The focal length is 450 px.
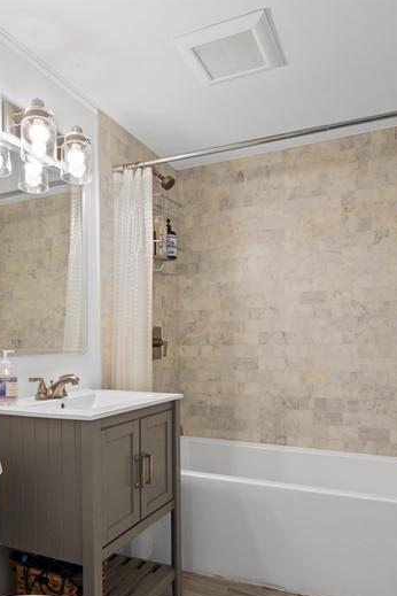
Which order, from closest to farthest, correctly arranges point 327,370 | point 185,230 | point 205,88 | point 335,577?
point 335,577, point 205,88, point 327,370, point 185,230

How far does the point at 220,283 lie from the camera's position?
10.8 ft

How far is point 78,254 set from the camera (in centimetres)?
233

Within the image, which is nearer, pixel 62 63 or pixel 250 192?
pixel 62 63

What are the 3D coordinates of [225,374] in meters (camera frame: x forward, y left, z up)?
(3.22, -0.20, -0.56)

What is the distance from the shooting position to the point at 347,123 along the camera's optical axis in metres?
2.32

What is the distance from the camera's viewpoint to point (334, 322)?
2.93m

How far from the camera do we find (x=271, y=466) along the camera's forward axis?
115 inches

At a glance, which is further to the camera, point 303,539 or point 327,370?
point 327,370

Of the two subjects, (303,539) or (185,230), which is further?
(185,230)

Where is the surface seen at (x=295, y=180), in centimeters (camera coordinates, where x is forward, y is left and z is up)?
(312, -65, 77)

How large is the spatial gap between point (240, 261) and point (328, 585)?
2.06 m

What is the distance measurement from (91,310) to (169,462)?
0.92 m

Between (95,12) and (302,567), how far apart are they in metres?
2.57

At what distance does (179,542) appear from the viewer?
1993 millimetres

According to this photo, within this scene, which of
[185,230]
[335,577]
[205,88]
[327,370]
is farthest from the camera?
[185,230]

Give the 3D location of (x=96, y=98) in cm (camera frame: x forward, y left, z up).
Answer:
(250, 54, 104)

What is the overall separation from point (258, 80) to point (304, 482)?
2.34 meters

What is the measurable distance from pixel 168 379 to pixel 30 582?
5.56 feet

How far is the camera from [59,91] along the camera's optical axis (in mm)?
2302

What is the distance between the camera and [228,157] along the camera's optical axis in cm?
331

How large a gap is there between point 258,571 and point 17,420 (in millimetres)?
1390

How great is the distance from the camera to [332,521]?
2.00 metres
